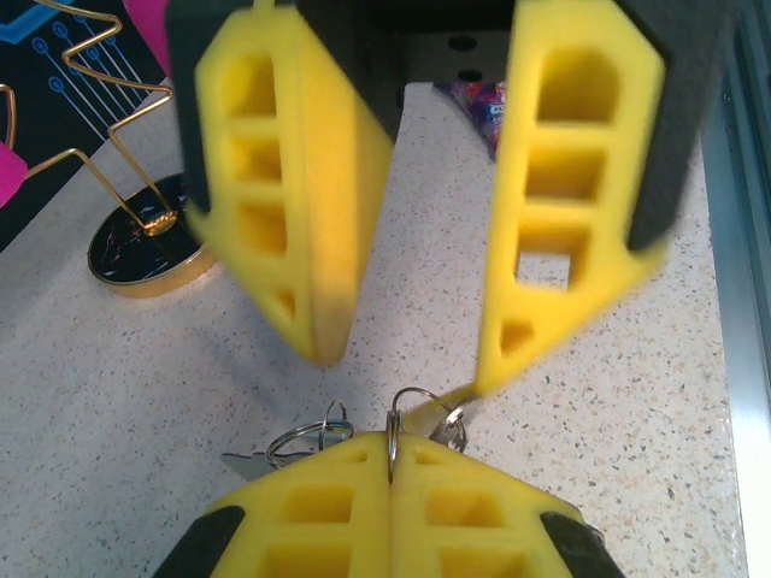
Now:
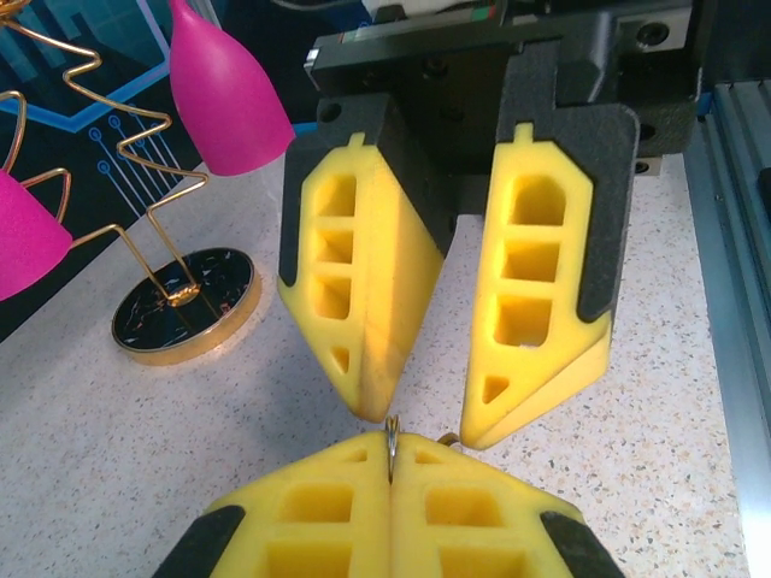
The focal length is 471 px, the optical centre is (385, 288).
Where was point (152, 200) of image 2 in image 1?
[115, 120]
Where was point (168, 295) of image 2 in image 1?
[143, 224]
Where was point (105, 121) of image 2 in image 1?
[49, 29]
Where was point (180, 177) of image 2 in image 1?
[143, 93]
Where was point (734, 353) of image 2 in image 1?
[734, 262]
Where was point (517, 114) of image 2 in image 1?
out of view
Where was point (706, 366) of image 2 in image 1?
[705, 276]
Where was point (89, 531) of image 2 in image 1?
[91, 463]
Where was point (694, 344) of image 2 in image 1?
[694, 255]
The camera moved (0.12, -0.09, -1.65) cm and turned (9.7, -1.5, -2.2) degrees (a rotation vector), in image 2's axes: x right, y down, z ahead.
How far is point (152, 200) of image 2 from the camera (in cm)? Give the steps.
In image 1: (115, 120)
Lens distortion: small
Without the rotation = (115, 120) rotated by (-9.7, 1.5, 2.2) degrees = (148, 198)
Shift in x = 148 - 152 = -4 px, too small to triangulate
Depth by eye ~ 71.9 cm
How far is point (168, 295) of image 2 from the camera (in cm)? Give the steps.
In image 1: (143, 224)
Lens distortion: small
Without the rotation = (143, 224) rotated by (-9.7, 1.5, 2.2) degrees = (162, 296)
Shift in x = 162 - 168 = -6 px, too small to triangulate
Depth by eye ~ 48.3 cm
